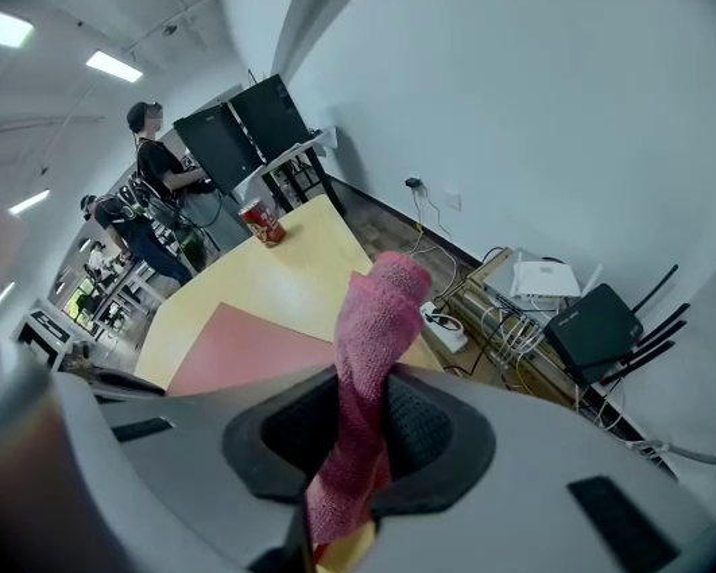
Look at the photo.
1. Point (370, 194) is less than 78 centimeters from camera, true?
No
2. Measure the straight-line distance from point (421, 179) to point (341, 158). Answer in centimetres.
113.6 centimeters
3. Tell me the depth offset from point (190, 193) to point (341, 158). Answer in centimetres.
69.0 centimeters
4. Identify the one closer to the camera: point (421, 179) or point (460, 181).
Point (460, 181)
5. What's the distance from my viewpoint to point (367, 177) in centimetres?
149.7 centimeters
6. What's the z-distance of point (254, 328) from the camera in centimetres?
21.0 centimeters
